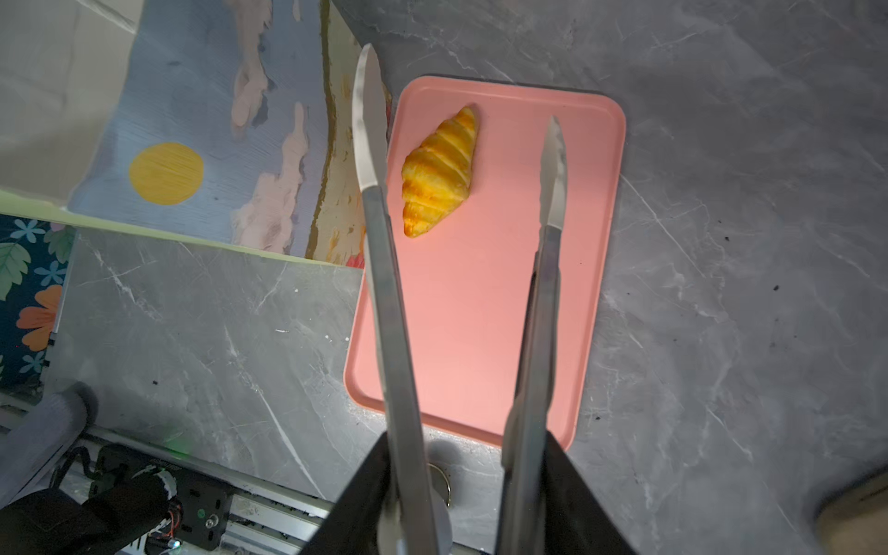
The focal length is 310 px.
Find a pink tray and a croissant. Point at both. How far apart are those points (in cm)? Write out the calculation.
Pink tray: at (480, 311), depth ≈ 36.0 cm
Croissant: at (440, 172), depth ≈ 33.3 cm
Offset in the image plane ≈ 14.9 cm
Depth offset = 36.0 - 33.3 = 2.7 cm
Total distance = √(offset in the image plane² + depth offset²) = √(14.9² + 2.7²) = 15.1 cm
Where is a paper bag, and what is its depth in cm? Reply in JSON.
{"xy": [201, 144], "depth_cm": 16.6}
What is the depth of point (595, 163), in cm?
35.5
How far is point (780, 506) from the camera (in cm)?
30.8
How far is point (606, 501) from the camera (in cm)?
33.1
